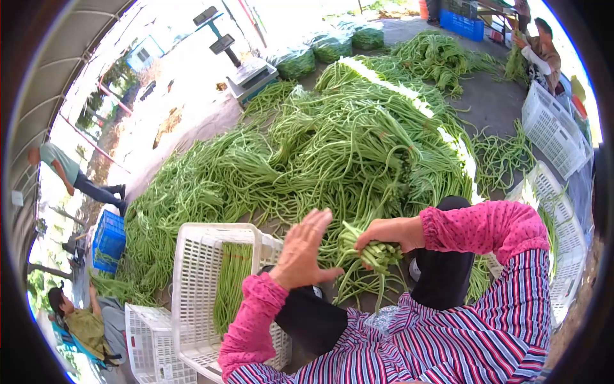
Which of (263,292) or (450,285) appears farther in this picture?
(450,285)

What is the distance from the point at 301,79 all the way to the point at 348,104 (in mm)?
927

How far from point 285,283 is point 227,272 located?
671 mm

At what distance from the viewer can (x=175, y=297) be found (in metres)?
0.58

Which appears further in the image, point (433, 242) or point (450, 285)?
point (450, 285)

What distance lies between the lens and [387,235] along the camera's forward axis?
289 mm

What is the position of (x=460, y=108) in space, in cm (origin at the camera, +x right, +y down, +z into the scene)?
(94.7, -52.9, 86.5)

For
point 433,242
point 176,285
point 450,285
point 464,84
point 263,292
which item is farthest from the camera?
point 464,84

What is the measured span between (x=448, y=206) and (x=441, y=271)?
6.11 inches

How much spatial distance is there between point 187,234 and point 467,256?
36.78 inches

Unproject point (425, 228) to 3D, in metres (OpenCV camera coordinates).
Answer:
(0.177, 0.053, 0.256)

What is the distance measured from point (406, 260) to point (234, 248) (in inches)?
30.24

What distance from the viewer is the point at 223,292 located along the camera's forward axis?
0.79m

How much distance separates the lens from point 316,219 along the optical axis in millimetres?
344

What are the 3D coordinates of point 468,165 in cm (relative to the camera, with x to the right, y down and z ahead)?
(70.2, -12.3, 64.5)

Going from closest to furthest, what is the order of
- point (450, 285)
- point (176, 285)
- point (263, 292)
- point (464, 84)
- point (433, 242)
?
1. point (433, 242)
2. point (263, 292)
3. point (450, 285)
4. point (176, 285)
5. point (464, 84)

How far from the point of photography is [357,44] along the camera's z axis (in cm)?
142.0

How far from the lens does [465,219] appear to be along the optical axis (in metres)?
0.23

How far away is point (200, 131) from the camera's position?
60.91 inches

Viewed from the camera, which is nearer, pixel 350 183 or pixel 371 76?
pixel 350 183

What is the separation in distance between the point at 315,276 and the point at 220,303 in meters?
0.73

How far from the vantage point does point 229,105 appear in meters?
1.60

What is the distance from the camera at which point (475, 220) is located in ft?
0.70
